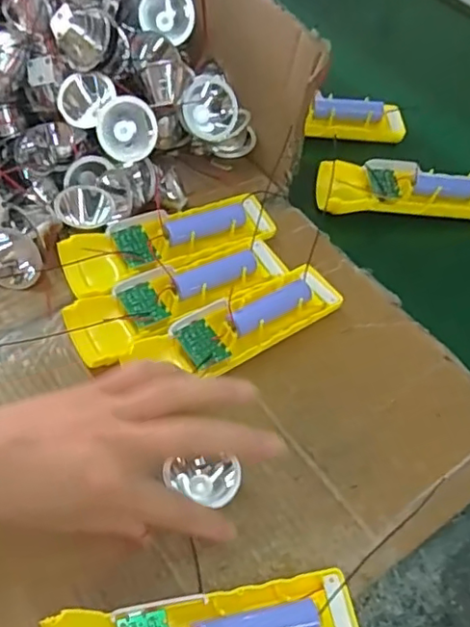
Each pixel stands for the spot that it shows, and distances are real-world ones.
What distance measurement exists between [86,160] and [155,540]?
27.5cm

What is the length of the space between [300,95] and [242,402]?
0.794 ft

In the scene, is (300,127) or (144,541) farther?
(300,127)

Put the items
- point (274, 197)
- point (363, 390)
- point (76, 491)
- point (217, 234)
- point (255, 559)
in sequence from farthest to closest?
point (274, 197) → point (217, 234) → point (363, 390) → point (255, 559) → point (76, 491)

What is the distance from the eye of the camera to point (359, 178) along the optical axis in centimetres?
49.7

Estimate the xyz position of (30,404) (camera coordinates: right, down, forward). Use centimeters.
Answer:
(-10.5, 4.7, 29.0)

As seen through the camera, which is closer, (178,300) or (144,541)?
(144,541)

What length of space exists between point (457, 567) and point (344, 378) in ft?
0.434

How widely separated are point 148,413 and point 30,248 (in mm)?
204

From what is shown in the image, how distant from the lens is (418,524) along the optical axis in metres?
0.337

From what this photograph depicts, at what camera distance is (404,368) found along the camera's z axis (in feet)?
1.317

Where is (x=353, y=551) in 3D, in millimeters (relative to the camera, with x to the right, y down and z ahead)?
(68, 137, 328)

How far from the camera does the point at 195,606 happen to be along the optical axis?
29.2cm

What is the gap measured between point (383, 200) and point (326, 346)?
14.4 centimetres

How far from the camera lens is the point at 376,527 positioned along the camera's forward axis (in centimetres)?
33.7

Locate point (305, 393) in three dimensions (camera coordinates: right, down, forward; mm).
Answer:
(47, 54, 388)

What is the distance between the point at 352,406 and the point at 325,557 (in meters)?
0.101

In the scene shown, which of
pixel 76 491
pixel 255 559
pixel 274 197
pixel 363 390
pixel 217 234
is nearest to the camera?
pixel 76 491

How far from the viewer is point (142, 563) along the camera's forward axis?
0.318 metres

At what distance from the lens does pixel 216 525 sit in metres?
0.292

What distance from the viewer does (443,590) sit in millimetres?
324

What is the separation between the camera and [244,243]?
436 millimetres

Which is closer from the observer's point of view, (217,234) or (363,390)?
(363,390)
